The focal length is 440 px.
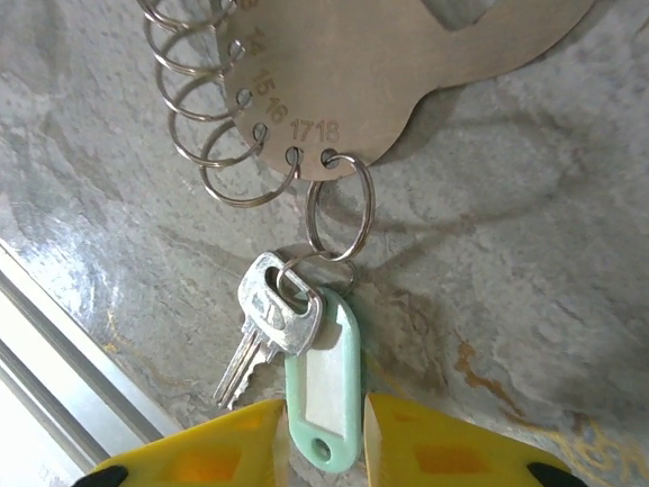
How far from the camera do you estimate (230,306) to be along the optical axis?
0.119 m

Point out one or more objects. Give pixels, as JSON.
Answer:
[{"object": "keyring", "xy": [340, 207]}]

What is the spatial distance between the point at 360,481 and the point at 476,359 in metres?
0.049

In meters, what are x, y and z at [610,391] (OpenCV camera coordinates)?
(0.056, 0.029, 0.085)

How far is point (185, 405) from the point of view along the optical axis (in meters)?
0.135

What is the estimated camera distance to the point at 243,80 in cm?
10.3

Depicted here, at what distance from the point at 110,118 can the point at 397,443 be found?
0.112 metres

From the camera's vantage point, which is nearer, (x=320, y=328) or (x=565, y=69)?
(x=565, y=69)

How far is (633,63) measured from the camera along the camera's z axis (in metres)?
0.073

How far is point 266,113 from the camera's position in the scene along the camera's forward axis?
0.337ft

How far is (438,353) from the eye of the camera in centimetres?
9.7

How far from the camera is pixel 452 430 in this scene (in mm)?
74

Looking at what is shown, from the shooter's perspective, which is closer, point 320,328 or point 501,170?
point 501,170

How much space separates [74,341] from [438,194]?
0.136 metres

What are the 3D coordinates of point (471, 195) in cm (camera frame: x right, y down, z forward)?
(2.9, -1.0, 8.8)

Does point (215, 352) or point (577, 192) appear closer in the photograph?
point (577, 192)

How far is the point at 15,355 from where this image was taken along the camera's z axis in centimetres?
17.2

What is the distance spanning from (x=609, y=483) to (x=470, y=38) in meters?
0.093
